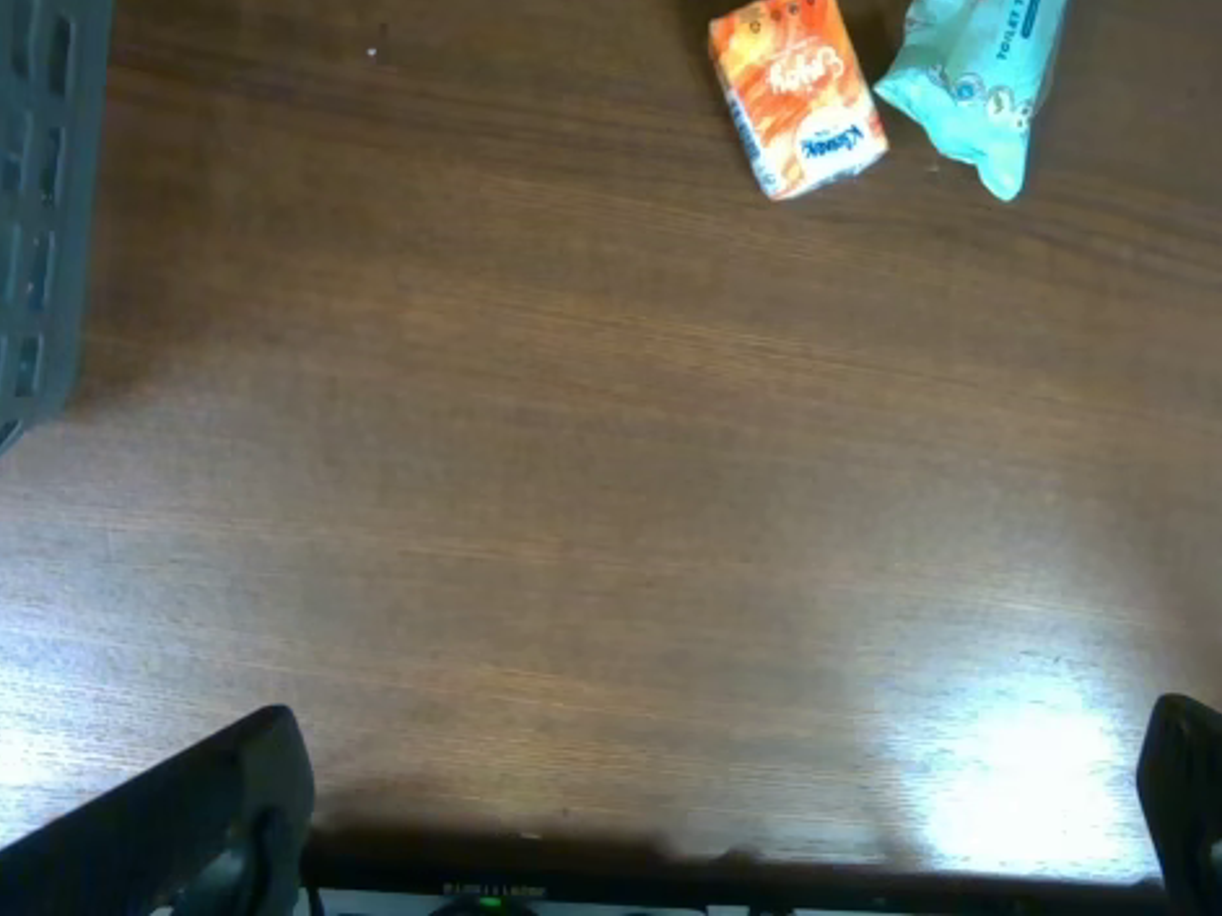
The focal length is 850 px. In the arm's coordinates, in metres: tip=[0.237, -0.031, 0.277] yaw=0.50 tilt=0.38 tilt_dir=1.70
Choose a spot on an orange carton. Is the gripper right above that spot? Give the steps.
Orange carton: pixel (784, 58)
Where the gripper would land: (634, 461)
Offset right in the picture ≈ 0.059 m
Offset up in the picture ≈ 0.168 m
Picture right, in the arm's axes = (cos(yaw), sin(yaw)) = (cos(0.50), sin(0.50)) = (0.878, 0.479)
Picture up, in the arm's axes = (-sin(yaw), cos(yaw)) = (-0.479, 0.878)
Move = offset right × picture right + offset up × picture up = 0.059 × (0.878, 0.479) + 0.168 × (-0.479, 0.878) = (-0.029, 0.176) m
New position = tip + move = (0.237, -0.031) + (-0.029, 0.176) = (0.208, 0.145) m
Length of the move = √((-0.029)² + 0.176²) = 0.178 m
Lined up (within 0.02 m)? 0.178 ≥ 0.02, so no
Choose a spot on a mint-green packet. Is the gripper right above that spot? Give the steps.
Mint-green packet: pixel (969, 76)
Where the gripper would land: (634, 461)
Offset right in the picture ≈ 0.133 m
Offset up in the picture ≈ 0.161 m
Picture right, in the arm's axes = (cos(yaw), sin(yaw)) = (cos(0.50), sin(0.50)) = (0.878, 0.479)
Picture up, in the arm's axes = (-sin(yaw), cos(yaw)) = (-0.479, 0.878)
Move = offset right × picture right + offset up × picture up = 0.133 × (0.878, 0.479) + 0.161 × (-0.479, 0.878) = (0.040, 0.205) m
New position = tip + move = (0.237, -0.031) + (0.040, 0.205) = (0.277, 0.174) m
Length of the move = √(0.040² + 0.205²) = 0.209 m
Lined up (within 0.02 m)? 0.209 ≥ 0.02, so no
